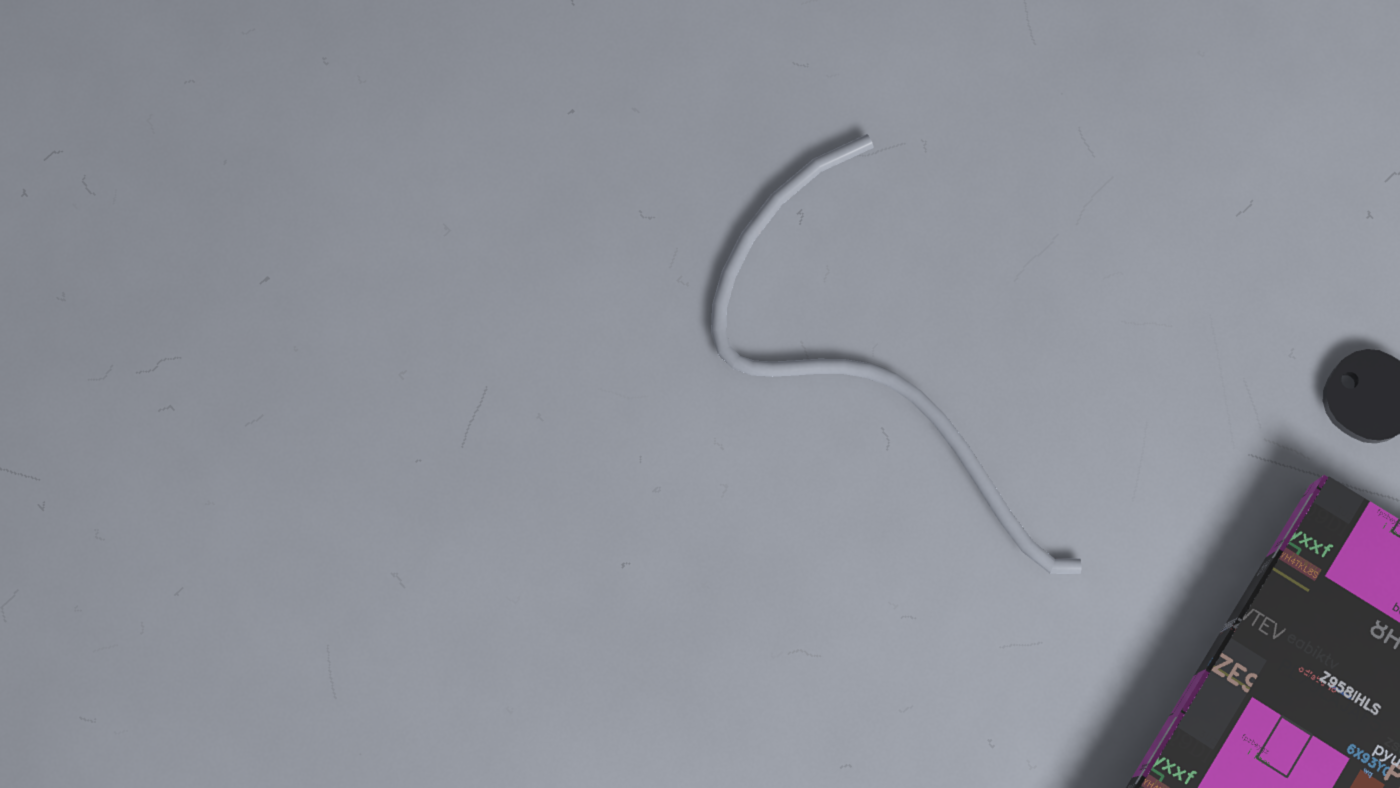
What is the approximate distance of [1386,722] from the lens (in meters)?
0.50

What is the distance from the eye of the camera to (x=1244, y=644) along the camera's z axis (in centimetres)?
50.0

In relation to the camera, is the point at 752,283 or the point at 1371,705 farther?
the point at 752,283

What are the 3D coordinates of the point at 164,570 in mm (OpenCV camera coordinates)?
(-124, 41, 523)

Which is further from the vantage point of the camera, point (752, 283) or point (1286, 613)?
point (752, 283)

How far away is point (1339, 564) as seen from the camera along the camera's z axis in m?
0.50

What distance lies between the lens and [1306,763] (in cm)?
49.4

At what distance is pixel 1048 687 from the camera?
0.51 m

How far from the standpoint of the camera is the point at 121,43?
21.66 inches

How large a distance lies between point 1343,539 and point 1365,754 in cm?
4.7

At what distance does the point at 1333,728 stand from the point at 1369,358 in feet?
0.29

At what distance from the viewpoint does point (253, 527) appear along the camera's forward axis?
524mm

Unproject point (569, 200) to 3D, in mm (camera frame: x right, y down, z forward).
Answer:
(-31, -46, 540)

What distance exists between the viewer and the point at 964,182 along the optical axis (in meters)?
0.54

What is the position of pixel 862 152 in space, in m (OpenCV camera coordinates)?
(0.039, -0.057, 0.539)

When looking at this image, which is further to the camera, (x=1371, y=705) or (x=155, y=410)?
(x=155, y=410)

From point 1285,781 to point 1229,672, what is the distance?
26 mm

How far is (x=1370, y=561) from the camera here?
0.50 meters

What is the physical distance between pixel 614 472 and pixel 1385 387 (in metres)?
0.18

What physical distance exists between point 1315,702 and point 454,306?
215 millimetres

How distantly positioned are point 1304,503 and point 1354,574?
20 millimetres
